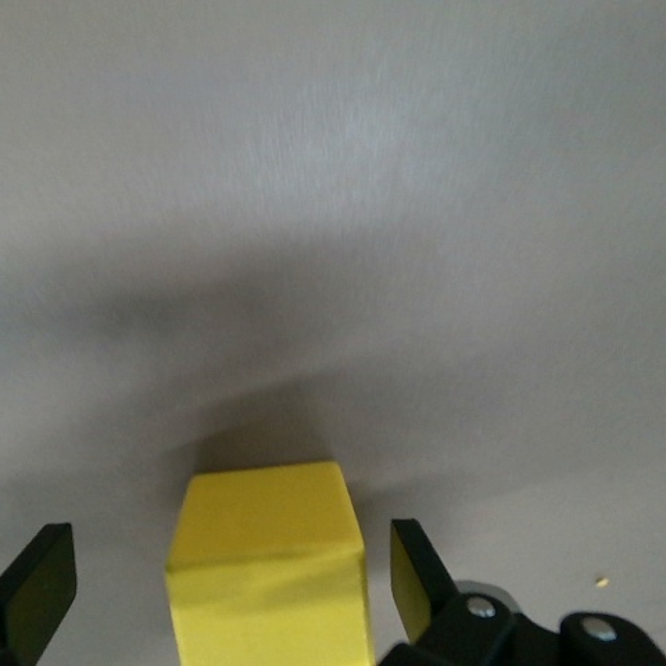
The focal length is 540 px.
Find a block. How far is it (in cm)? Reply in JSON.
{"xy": [267, 569], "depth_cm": 12.7}
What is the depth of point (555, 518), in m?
0.173
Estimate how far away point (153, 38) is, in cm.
14.3
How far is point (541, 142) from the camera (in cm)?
14.9
